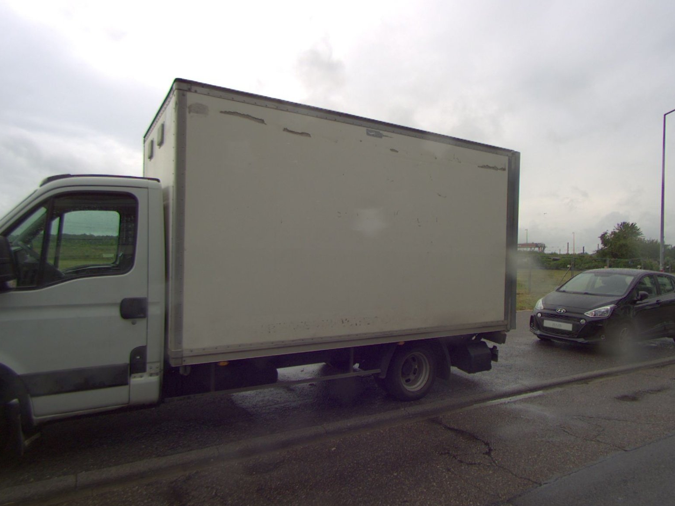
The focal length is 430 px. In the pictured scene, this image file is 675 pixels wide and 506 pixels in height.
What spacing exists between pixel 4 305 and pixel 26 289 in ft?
0.56

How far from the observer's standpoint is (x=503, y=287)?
18.0ft

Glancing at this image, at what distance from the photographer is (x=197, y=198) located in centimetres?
352

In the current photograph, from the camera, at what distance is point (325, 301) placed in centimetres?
415

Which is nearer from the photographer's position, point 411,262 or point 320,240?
point 320,240

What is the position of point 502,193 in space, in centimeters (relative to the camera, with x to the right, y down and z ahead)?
(209, -72, 540)

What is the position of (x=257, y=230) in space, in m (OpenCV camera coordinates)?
(-0.71, -0.19, 3.78)

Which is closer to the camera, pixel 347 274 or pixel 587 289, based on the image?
pixel 347 274

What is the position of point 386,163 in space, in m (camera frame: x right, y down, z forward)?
(0.51, -0.90, 4.50)

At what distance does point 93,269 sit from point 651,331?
9465 mm

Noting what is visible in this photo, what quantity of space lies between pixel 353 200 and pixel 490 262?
2.17 meters

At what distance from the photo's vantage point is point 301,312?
4.00 metres

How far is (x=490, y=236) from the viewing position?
5362 millimetres

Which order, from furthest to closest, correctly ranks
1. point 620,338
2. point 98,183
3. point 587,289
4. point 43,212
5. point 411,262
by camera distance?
point 587,289 > point 620,338 > point 411,262 > point 98,183 > point 43,212

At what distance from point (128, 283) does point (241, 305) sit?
2.98 ft

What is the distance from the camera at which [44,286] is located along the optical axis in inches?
122

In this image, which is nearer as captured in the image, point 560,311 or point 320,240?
point 320,240

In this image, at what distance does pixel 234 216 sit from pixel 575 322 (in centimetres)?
676

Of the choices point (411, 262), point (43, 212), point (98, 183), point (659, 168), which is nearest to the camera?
point (43, 212)

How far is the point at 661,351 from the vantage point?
25.5 feet

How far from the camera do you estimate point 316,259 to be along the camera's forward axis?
407 centimetres

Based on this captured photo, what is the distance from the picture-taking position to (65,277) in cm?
317

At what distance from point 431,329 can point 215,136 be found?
116 inches
